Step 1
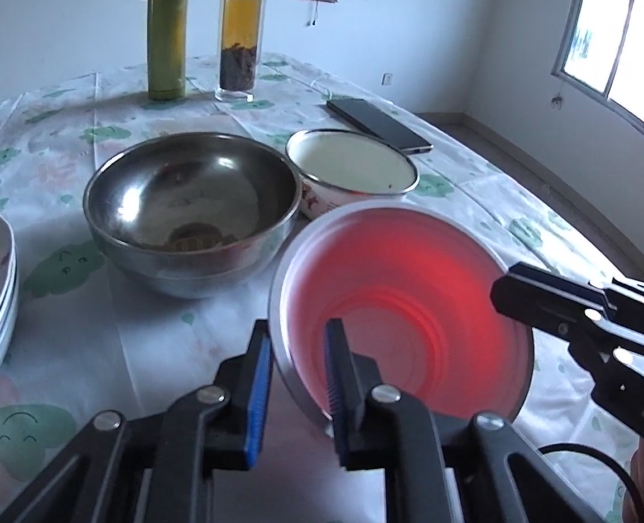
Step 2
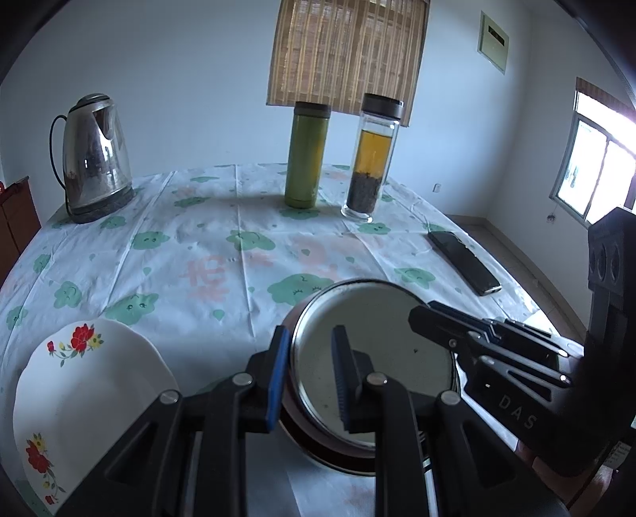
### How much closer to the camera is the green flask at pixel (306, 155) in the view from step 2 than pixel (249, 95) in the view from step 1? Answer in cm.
8.4 cm

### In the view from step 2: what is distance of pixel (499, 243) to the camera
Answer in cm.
About 243.1 cm

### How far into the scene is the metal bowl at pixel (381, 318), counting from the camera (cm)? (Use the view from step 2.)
About 15.8 cm

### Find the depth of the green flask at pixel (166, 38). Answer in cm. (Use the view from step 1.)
About 36.3 cm

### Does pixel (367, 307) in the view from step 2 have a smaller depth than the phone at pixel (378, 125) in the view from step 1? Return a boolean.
True

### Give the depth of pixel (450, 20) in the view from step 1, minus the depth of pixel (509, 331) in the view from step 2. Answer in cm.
205.8 cm

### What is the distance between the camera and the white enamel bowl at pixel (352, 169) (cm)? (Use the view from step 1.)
About 30.1 cm

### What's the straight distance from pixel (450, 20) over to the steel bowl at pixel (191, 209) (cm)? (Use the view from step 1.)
About 300.6 cm

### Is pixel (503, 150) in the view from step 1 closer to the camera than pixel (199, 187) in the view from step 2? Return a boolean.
False

